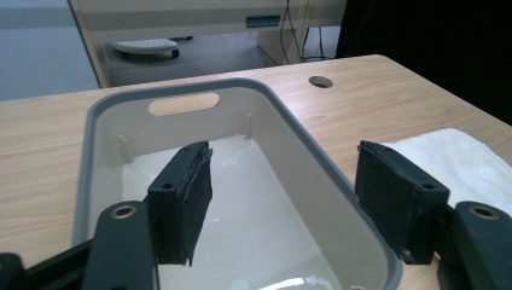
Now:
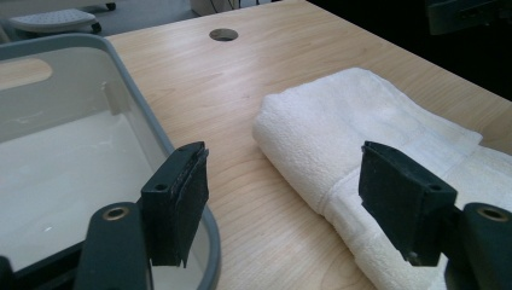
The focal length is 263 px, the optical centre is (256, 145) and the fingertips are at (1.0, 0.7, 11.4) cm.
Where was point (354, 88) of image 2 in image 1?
[454, 146]
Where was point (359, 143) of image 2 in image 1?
[469, 194]
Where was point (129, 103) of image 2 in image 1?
[269, 132]
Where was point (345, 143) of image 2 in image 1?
[458, 192]
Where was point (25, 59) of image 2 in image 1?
[207, 93]
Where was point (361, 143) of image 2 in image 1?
[470, 194]
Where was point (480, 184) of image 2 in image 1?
out of view
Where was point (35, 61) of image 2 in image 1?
[212, 94]
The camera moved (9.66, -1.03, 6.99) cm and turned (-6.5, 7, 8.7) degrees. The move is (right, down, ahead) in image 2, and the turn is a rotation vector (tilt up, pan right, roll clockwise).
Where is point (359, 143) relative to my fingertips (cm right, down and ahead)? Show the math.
Same point in image 1: (469, 194)
Lens distortion: small
Corrected for the turn = (469, 194) rotated by (6.5, -7, -8.7) degrees = (421, 134)
Disparity in x = 421 − 359 = 62 px
Pixels from centre = 421 − 256 = 165 px
Depth = (focal length × move right − pixels from centre × move ahead) ÷ disparity = (263 × 9.66 − 165 × 6.99) ÷ 62 = (2540.58 − 1153.35) ÷ 62 = 1387.23 ÷ 62 = 22.4 cm
Right of the camera = (x − centre x) × depth ÷ focal length = (359 − 256) × 22.4 ÷ 263 = 8.8 cm
Down from the camera = (y − centre y) × depth ÷ focal length = (143 − 145) × 22.4 ÷ 263 = -0.2 cm
From the fingertips = (right, down, depth) − fingertips = (8.8, -0.2, 22.4) − (1.0, 0.7, 11.4) = (7.8, -0.9, 11.0) cm
Between the fingers? no
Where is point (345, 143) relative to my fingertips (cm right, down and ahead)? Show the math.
Same point in image 1: (458, 192)
Lens distortion: small
Corrected for the turn = (458, 192) rotated by (6.5, -7, -8.7) degrees = (412, 133)
Disparity in x = 412 − 345 = 67 px
Pixels from centre = 412 − 256 = 156 px
Depth = (focal length × move right − pixels from centre × move ahead) ÷ disparity = (263 × 9.66 − 156 × 6.99) ÷ 67 = (2540.58 − 1090.44) ÷ 67 = 1450.14 ÷ 67 = 21.6 cm
Right of the camera = (x − centre x) × depth ÷ focal length = (345 − 256) × 21.6 ÷ 263 = 7.3 cm
Down from the camera = (y − centre y) × depth ÷ focal length = (143 − 145) × 21.6 ÷ 263 = -0.2 cm
From the fingertips = (right, down, depth) − fingertips = (7.3, -0.2, 21.6) − (1.0, 0.7, 11.4) = (6.3, -0.9, 10.2) cm
Between the fingers? no
